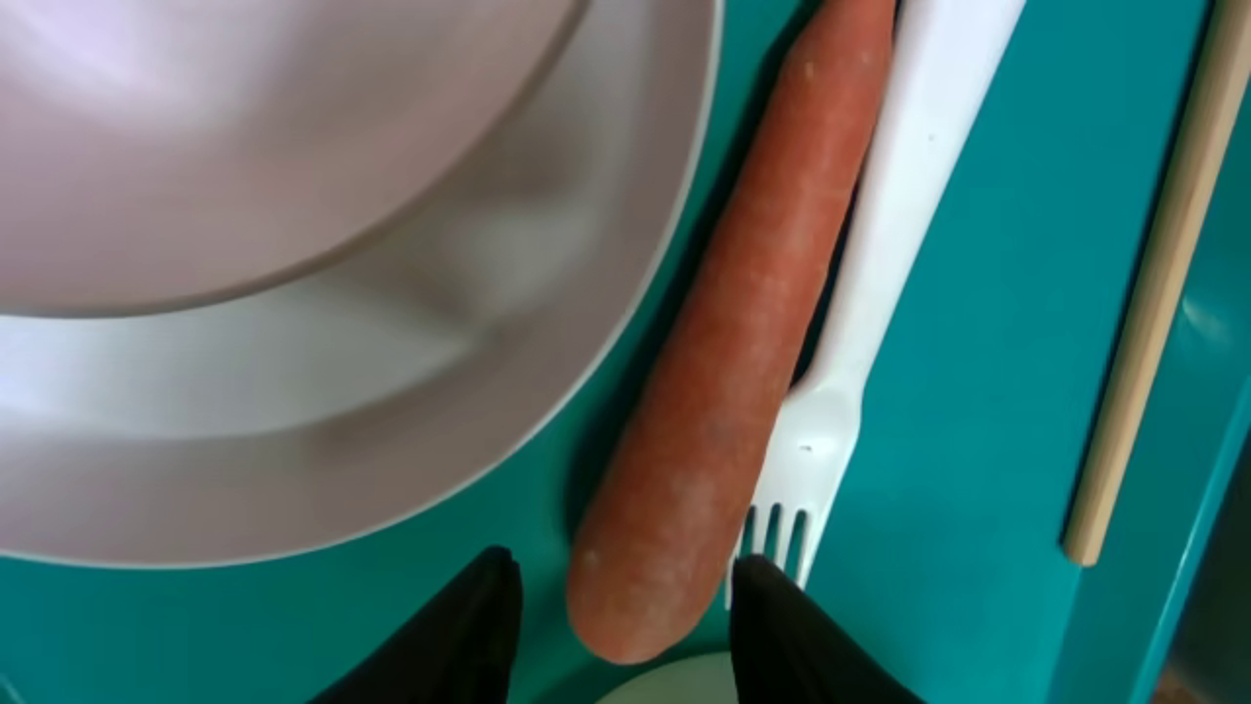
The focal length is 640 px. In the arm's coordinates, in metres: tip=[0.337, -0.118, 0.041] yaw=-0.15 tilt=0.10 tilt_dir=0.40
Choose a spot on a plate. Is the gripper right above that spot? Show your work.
Plate: at (231, 431)
Spot straight below the gripper: (611, 477)
Error right in the picture ≈ -0.074 m
Error up in the picture ≈ 0.005 m
Picture right, in the arm's axes = (cos(yaw), sin(yaw)) = (cos(-0.15), sin(-0.15)) = (0.989, -0.149)
Picture up, in the arm's axes = (-sin(yaw), cos(yaw)) = (0.149, 0.989)
Move = error right × picture right + error up × picture up = -0.074 × (0.989, -0.149) + 0.005 × (0.149, 0.989) = (-0.072, 0.016) m
Target = tip + move = (0.337, -0.118) + (-0.072, 0.016) = (0.265, -0.102) m
Length of the move = √((-0.072)² + 0.016²) = 0.074 m
Lined up (within 0.02 m)? 0.074 ≥ 0.02, so no
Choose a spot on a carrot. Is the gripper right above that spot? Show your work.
Carrot: at (657, 530)
Spot straight below the gripper: (611, 477)
Error right in the picture ≈ 0.008 m
Error up in the picture ≈ -0.007 m
Picture right, in the arm's axes = (cos(yaw), sin(yaw)) = (cos(-0.15), sin(-0.15)) = (0.989, -0.149)
Picture up, in the arm's axes = (-sin(yaw), cos(yaw)) = (0.149, 0.989)
Move = error right × picture right + error up × picture up = 0.008 × (0.989, -0.149) + (-0.007) × (0.149, 0.989) = (0.007, -0.008) m
Target = tip + move = (0.337, -0.118) + (0.007, -0.008) = (0.344, -0.126) m
Length of the move = √(0.007² + (-0.008)²) = 0.011 m
Lined up (within 0.02 m)? 0.011 < 0.02, so yes
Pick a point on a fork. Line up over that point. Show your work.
Fork: at (952, 32)
Spot straight below the gripper: (611, 477)
Error right in the picture ≈ 0.053 m
Error up in the picture ≈ 0.077 m
Picture right, in the arm's axes = (cos(yaw), sin(yaw)) = (cos(-0.15), sin(-0.15)) = (0.989, -0.149)
Picture up, in the arm's axes = (-sin(yaw), cos(yaw)) = (0.149, 0.989)
Move = error right × picture right + error up × picture up = 0.053 × (0.989, -0.149) + 0.077 × (0.149, 0.989) = (0.064, 0.068) m
Target = tip + move = (0.337, -0.118) + (0.064, 0.068) = (0.401, -0.050) m
Length of the move = √(0.064² + 0.068²) = 0.093 m
Lined up before moving (within 0.02 m)? 0.093 ≥ 0.02, so no
